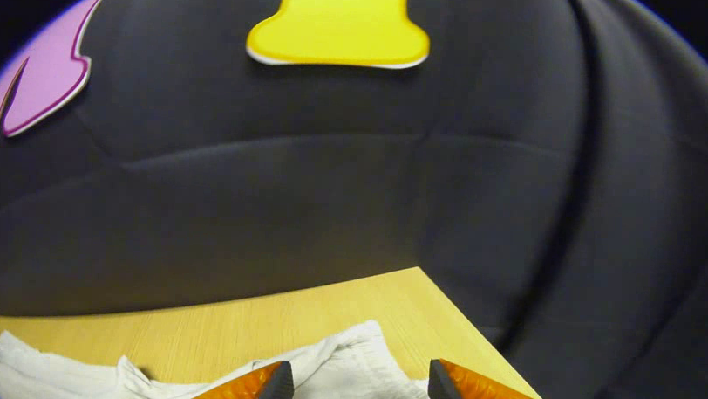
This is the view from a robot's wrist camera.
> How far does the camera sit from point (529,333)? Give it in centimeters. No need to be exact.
35cm.
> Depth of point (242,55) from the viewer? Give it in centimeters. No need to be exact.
18cm.
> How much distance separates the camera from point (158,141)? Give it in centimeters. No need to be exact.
20cm.
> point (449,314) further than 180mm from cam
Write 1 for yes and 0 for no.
1
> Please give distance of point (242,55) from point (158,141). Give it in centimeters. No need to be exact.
11cm.
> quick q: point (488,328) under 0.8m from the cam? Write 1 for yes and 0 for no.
1
